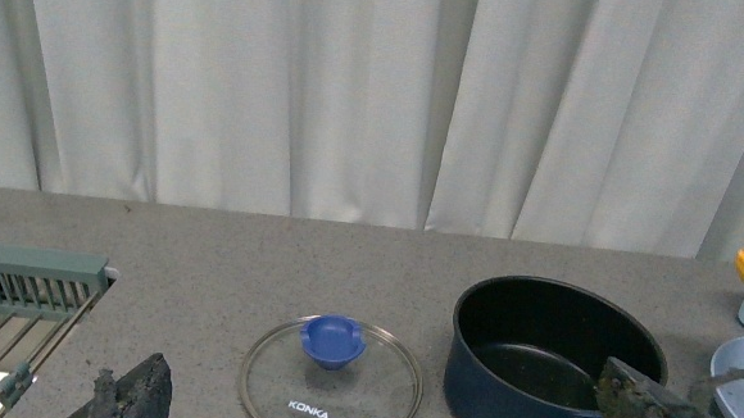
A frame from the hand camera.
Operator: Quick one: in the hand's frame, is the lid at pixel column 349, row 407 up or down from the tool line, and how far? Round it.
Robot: Down by 26 cm
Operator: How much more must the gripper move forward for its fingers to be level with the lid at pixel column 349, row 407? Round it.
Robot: About 26 cm
